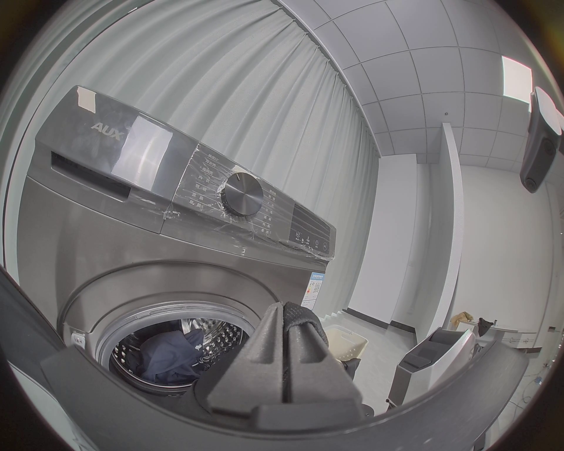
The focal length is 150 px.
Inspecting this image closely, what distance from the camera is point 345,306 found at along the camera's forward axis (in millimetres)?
2029

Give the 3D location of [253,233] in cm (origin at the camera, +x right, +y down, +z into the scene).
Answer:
(-4.0, 1.3, 21.8)

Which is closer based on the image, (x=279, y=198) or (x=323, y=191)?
(x=279, y=198)

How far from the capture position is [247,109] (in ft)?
2.522

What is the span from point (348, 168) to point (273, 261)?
165.6cm

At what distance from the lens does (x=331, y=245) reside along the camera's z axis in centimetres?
37.2

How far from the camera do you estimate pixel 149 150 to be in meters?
0.120

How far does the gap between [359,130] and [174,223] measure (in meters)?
2.388

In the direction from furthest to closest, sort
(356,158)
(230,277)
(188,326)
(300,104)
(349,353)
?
(356,158), (300,104), (349,353), (188,326), (230,277)

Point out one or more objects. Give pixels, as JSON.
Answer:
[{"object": "cloth", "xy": [306, 314]}]

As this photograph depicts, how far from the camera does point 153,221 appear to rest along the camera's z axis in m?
0.136

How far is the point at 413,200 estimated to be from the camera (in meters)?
1.919

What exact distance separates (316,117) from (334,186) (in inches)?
25.36

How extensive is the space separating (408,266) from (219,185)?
264.8 cm

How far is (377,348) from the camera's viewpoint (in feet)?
3.740

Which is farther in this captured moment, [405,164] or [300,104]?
[405,164]

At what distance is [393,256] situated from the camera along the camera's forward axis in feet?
6.269

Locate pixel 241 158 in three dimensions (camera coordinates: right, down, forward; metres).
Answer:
(-0.224, -0.370, 0.796)
